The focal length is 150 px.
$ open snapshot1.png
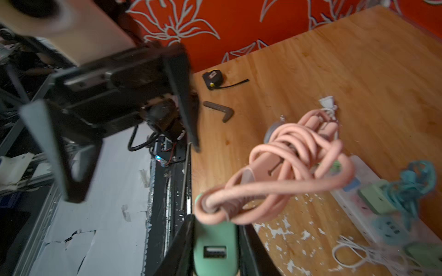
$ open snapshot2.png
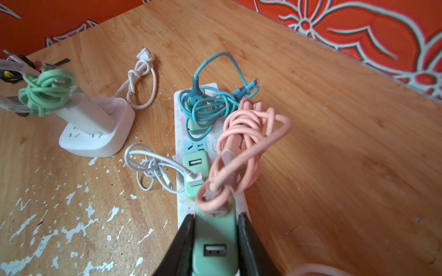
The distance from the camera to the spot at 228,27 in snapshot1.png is 585 millimetres.
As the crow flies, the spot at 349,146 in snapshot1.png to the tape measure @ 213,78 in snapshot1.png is 431 millimetres.
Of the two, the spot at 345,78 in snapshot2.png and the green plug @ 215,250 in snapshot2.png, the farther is the spot at 345,78 in snapshot2.png.
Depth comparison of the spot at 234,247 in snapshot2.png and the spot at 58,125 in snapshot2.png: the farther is the spot at 58,125 in snapshot2.png.
